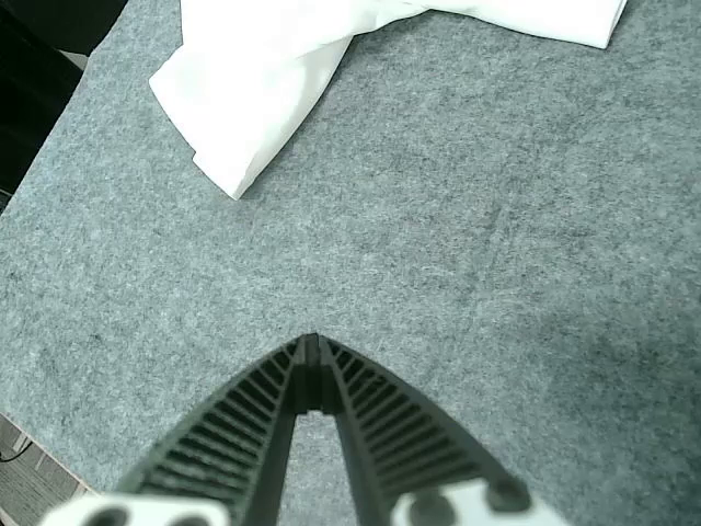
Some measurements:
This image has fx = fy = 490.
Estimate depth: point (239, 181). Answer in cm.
31.2
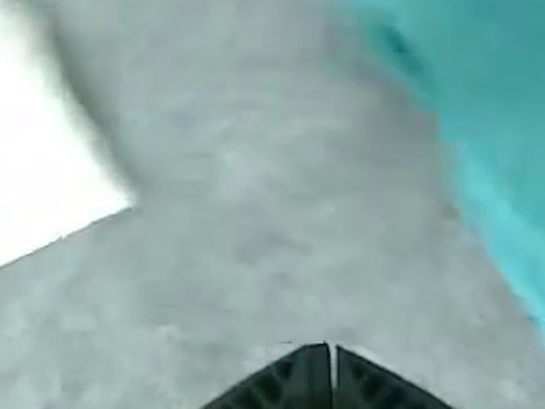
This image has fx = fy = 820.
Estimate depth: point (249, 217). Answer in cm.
22.0
